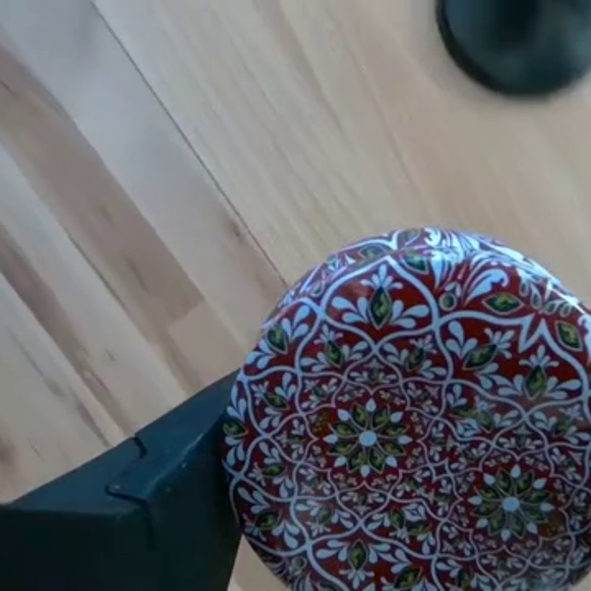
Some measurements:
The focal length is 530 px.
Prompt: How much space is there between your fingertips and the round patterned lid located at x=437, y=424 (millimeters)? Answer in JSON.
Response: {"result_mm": 38}

